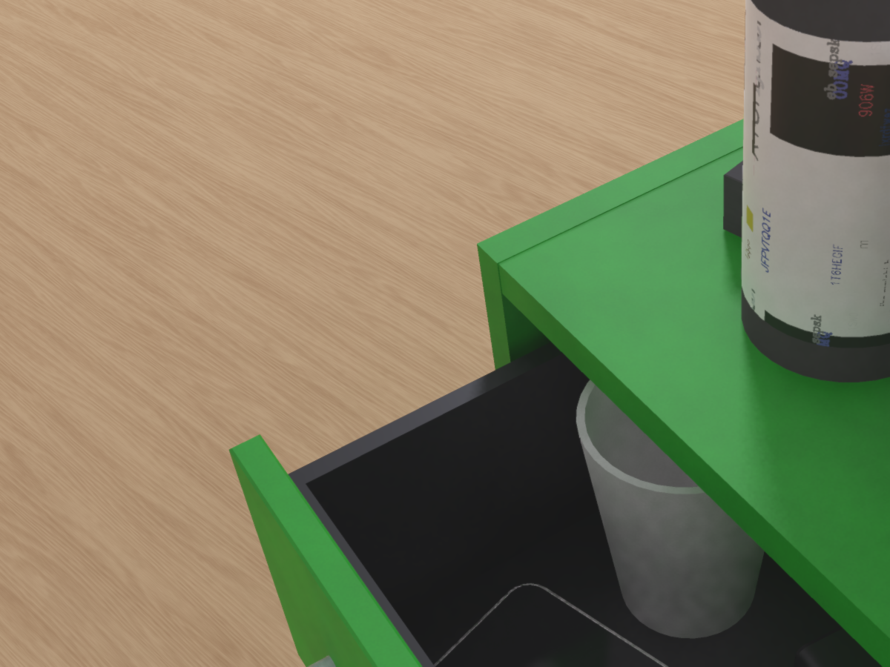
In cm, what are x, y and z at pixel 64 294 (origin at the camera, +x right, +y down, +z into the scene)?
(-27.3, -2.8, 101.3)

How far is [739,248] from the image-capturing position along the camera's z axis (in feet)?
1.644

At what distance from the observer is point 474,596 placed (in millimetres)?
573

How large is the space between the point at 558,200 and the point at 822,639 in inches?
21.63

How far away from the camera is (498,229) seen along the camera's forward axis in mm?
1004

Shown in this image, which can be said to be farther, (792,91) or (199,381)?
(199,381)

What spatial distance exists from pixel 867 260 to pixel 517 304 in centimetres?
14.0

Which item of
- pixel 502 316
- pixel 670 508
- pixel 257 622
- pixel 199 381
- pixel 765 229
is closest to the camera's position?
pixel 765 229

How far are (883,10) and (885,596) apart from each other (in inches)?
6.15

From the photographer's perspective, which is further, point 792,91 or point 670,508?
point 670,508

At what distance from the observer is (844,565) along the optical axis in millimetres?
395

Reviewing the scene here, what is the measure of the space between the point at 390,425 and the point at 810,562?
0.172m

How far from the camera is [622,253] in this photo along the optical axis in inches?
19.98

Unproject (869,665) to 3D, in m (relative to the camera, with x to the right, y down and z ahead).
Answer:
(0.151, 0.118, 0.503)

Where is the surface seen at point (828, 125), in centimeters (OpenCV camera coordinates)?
(10.5, -5.7, 38.5)

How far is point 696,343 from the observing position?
1.536 ft

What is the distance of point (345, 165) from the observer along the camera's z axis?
108.7 centimetres

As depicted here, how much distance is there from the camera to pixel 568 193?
102.4 cm

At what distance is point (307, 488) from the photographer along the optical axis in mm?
496

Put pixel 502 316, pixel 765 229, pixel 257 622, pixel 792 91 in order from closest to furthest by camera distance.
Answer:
pixel 792 91
pixel 765 229
pixel 502 316
pixel 257 622

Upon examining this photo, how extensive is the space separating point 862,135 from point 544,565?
25.7 centimetres

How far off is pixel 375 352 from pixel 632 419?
472mm
